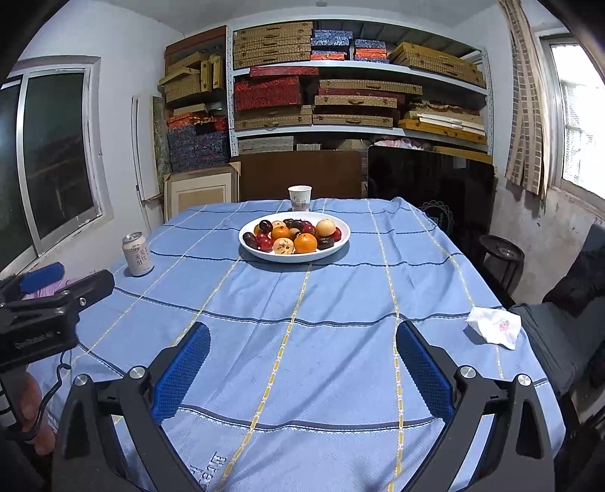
The actual distance between the surface at <351, 420> and the surface at <176, 206> is close to 1.787 metres.
The surface at <212, 81> lies at roughly 1.280 metres from the camera.
The distance between the lens and the surface at <385, 398> is 0.207 metres.
Of the pair the surface at <351, 420> and the surface at <117, 343>, the one farther out is the surface at <117, 343>.
Between the surface at <233, 379> and the surface at <376, 192>, the one that lies farther from the camera is the surface at <376, 192>.
The camera is separated from the surface at <176, 206> by 1.552 metres.
The surface at <385, 398> and the surface at <212, 81> are 1.980 metres apart.
Between the surface at <233, 379> and the surface at <117, 343>, the distance is 0.219 metres.
